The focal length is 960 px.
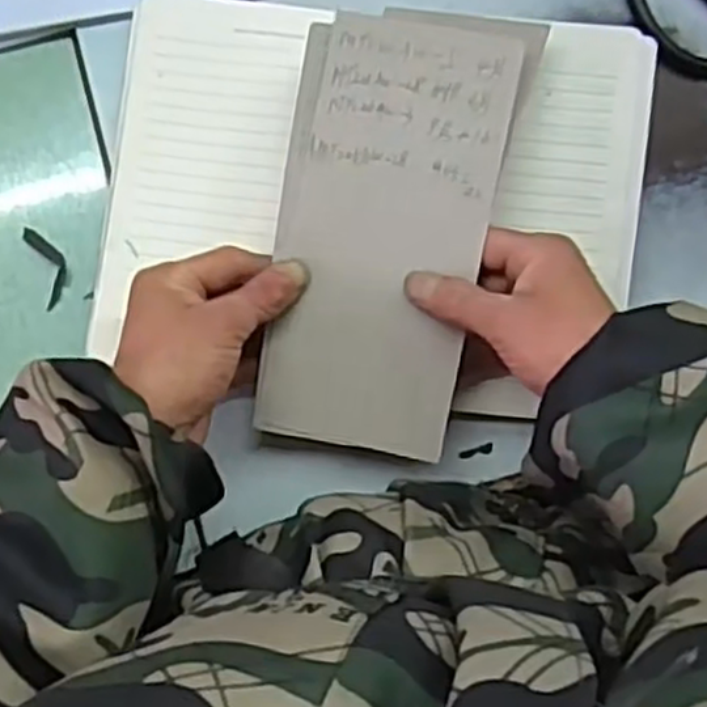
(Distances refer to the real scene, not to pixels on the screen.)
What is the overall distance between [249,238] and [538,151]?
162mm

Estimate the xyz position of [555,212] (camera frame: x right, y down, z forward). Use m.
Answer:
(0.107, -0.075, 0.507)

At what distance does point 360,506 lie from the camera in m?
0.416

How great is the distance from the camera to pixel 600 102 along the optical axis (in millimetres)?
497

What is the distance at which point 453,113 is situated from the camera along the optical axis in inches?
18.05

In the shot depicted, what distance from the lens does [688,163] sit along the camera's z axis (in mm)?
536

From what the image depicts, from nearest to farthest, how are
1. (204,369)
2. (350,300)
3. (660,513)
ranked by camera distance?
(660,513) < (204,369) < (350,300)

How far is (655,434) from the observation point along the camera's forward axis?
0.378 metres

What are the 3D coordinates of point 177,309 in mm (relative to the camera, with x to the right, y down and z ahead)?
(-80, -20, 432)

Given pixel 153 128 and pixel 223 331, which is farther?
pixel 153 128

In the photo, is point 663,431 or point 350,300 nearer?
point 663,431

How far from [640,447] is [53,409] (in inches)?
9.23

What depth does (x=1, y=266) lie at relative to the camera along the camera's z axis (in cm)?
52.2

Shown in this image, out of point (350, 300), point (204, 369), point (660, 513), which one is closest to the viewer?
point (660, 513)

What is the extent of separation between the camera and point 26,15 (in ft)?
1.698

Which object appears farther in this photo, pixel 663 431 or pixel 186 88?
pixel 186 88

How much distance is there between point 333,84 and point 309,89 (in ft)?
0.041

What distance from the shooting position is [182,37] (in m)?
0.513

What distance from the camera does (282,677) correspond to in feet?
0.828

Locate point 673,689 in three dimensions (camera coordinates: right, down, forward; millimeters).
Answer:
(72, 75, 221)

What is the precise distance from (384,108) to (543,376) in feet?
0.504

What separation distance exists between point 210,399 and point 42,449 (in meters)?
0.077

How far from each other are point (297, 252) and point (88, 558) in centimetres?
18.2
